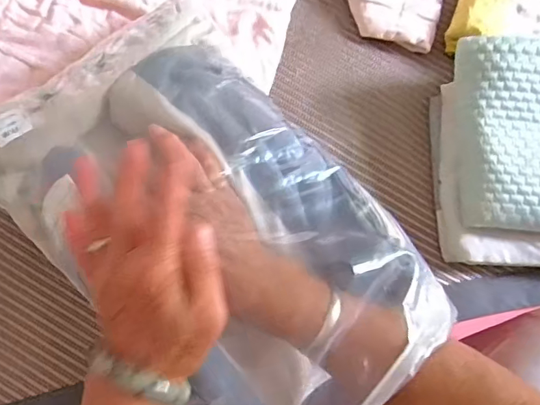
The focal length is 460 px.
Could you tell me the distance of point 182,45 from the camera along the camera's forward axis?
16.77 inches

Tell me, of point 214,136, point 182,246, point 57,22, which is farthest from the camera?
point 57,22

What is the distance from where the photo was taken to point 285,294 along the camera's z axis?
13.45 inches

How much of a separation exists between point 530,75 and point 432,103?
0.098m

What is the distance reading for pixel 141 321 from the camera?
26.5 cm

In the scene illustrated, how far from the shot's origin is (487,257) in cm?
51.7

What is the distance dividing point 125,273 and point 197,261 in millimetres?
45

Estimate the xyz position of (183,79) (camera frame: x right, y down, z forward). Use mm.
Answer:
(-77, -104, 397)

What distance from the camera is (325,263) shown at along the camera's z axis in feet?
1.290

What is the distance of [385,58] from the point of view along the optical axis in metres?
0.596

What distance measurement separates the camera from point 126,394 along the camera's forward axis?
25.6cm

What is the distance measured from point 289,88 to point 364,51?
10.2 centimetres

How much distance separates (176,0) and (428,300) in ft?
1.189

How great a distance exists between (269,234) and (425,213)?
0.238 meters

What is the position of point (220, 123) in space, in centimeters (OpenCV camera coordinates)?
(-4.4, -6.3, 38.4)

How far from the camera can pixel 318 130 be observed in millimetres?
562

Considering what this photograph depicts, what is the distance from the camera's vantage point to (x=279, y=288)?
1.132 ft

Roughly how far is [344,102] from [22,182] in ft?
1.214

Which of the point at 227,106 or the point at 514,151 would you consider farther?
the point at 514,151

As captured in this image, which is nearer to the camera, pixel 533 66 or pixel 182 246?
pixel 182 246

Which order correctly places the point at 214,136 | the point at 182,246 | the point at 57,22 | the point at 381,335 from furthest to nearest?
the point at 57,22 → the point at 214,136 → the point at 381,335 → the point at 182,246

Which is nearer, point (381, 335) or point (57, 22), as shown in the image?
point (381, 335)

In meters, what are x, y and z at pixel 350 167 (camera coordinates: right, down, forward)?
(0.086, -0.038, 0.558)
